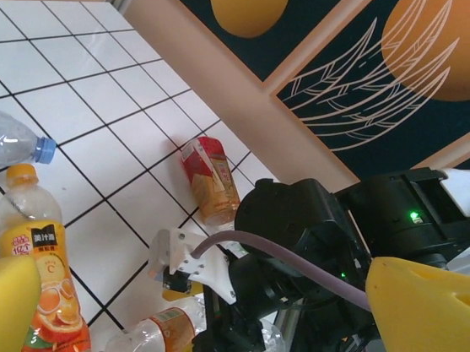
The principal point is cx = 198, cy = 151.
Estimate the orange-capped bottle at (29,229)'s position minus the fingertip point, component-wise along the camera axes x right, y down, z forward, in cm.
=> (-15.9, 3.9, 21.7)
